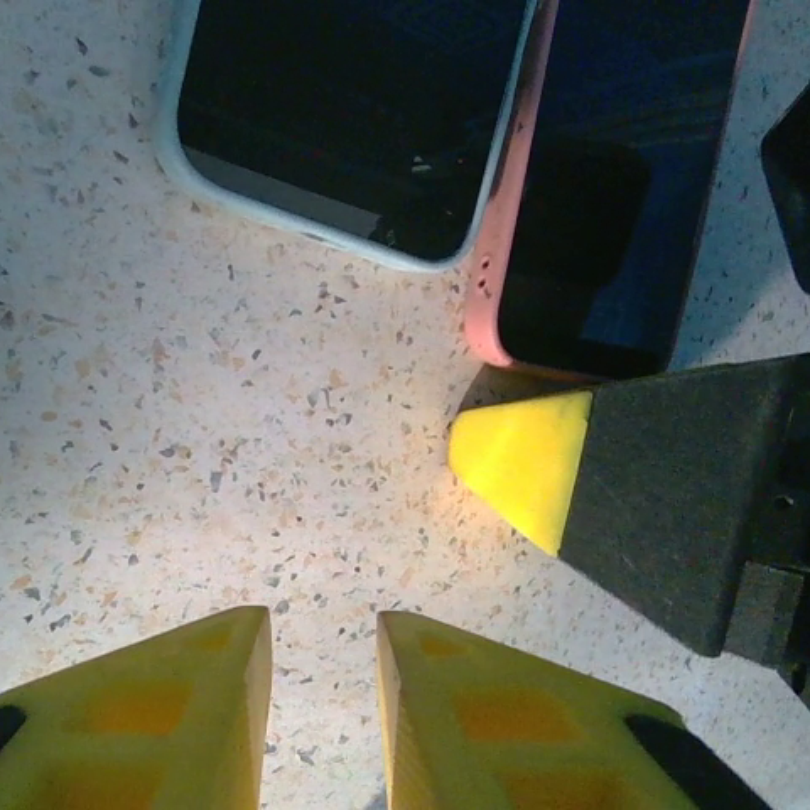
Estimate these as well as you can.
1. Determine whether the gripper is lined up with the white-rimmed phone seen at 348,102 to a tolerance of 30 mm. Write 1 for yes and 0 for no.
0
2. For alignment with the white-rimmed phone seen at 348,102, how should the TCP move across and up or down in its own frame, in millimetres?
4 mm to the right, 67 mm up
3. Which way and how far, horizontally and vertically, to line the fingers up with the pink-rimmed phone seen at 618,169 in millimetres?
73 mm to the right, 51 mm up
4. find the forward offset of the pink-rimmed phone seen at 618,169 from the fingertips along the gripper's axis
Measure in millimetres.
107 mm
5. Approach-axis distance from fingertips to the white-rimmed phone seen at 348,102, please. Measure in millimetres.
72 mm
